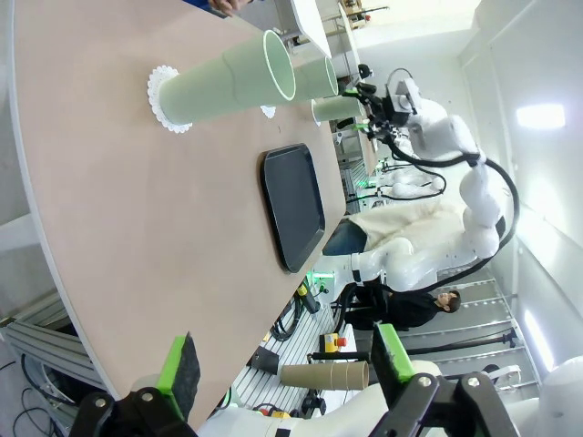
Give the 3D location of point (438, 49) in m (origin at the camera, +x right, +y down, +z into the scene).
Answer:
(2.052, -2.448, 3.896)

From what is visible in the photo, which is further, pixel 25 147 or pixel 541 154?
pixel 541 154

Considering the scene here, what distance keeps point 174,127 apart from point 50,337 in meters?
0.559

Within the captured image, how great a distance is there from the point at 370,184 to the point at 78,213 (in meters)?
3.118

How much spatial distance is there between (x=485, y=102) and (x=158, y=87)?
4.965m

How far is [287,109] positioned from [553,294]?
3889 millimetres

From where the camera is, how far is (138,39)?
1.135ft

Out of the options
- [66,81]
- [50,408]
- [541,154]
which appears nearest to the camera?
[66,81]

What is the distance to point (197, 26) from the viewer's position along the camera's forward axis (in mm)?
473

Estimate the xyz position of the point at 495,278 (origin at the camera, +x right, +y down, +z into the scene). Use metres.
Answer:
(3.482, 0.943, 4.912)

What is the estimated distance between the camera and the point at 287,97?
353 mm

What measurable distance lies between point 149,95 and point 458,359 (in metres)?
4.195

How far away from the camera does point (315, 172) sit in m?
0.988

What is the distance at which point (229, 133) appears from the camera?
542 millimetres

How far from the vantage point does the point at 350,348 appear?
143.8 centimetres

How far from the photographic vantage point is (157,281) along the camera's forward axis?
0.348 metres

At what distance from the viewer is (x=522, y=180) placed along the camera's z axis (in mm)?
3491

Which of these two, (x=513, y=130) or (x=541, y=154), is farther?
(x=513, y=130)

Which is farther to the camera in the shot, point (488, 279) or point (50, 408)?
point (488, 279)

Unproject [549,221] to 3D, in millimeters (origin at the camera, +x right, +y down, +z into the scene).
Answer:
(2871, -19, 2907)

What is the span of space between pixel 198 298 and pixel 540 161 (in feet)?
12.796

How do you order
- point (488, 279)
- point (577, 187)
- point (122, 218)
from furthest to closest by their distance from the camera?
point (488, 279)
point (577, 187)
point (122, 218)

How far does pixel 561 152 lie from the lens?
2.443m
